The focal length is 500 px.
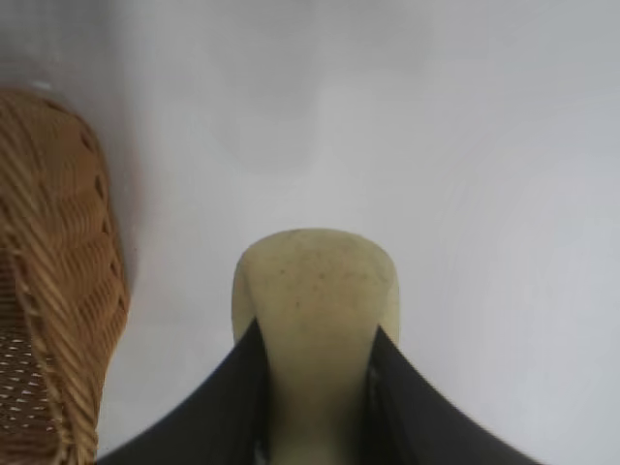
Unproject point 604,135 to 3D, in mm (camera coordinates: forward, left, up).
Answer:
(199, -115, 34)

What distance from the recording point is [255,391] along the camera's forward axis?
8.3cm

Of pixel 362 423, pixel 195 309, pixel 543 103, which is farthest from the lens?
pixel 195 309

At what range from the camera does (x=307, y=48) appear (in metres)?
0.214

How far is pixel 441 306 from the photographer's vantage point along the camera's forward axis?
0.238 meters

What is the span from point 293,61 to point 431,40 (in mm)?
59

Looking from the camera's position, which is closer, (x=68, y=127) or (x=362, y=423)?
(x=362, y=423)

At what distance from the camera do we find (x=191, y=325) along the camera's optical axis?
276 mm

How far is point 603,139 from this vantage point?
0.654 feet

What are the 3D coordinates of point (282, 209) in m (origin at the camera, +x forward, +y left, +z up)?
(0.241, 0.015, 0.006)

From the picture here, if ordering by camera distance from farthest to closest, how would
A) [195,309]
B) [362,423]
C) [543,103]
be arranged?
[195,309] → [543,103] → [362,423]

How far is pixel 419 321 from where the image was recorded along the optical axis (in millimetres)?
244

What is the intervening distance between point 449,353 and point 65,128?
21.0cm

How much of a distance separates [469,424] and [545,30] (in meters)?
0.169

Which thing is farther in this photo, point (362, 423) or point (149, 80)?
point (149, 80)

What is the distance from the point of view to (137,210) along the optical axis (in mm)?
260

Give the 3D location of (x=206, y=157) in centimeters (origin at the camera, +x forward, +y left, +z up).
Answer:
(24.1, 5.2, 3.1)

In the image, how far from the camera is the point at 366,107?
0.216 meters

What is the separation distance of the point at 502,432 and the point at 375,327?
19.1cm

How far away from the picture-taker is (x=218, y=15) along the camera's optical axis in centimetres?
21.8

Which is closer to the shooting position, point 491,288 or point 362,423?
point 362,423

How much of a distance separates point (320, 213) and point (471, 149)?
2.90 inches

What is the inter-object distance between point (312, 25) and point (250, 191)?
0.081 metres
